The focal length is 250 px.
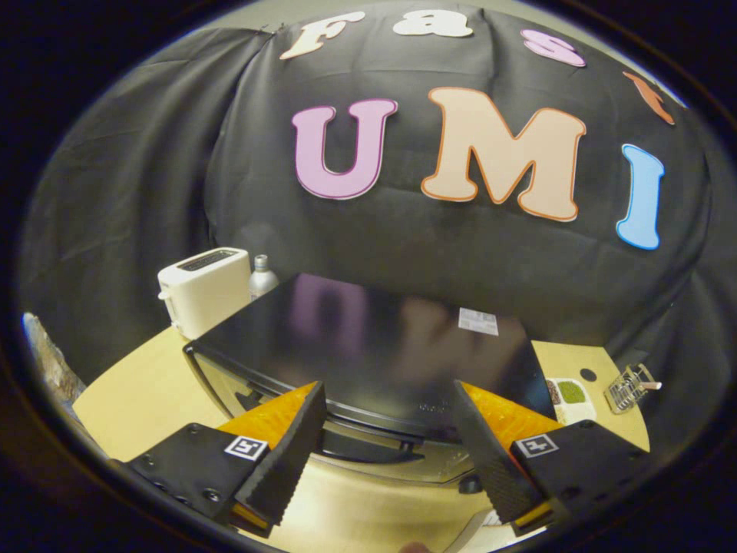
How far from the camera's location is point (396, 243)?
2.001 feet

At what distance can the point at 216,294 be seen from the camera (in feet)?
1.544

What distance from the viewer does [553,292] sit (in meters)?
0.509

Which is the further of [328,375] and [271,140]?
[271,140]

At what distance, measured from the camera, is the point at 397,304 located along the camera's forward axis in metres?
0.304

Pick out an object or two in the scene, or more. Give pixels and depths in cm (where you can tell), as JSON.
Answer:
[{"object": "white toaster", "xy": [205, 291], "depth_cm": 43.8}, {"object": "green portion", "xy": [571, 395], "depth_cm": 32.0}, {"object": "bottle", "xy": [262, 276], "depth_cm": 45.4}, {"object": "wire rack", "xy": [628, 386]}, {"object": "toaster oven", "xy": [366, 346], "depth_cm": 22.6}]

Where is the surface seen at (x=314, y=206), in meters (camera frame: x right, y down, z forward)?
(-0.146, -0.213, 0.636)

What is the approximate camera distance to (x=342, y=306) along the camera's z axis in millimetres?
293

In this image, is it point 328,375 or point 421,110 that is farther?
point 421,110

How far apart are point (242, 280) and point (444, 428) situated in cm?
54.6

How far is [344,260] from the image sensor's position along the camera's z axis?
67.7 centimetres

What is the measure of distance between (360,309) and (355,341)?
0.206 ft

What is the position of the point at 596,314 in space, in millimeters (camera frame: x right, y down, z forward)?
(624, 114, 475)

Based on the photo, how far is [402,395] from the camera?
0.563 ft

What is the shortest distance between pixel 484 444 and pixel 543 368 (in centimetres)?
51.4

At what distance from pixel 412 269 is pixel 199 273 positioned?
1.612ft

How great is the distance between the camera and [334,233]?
0.652 meters

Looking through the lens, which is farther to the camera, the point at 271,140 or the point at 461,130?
the point at 271,140
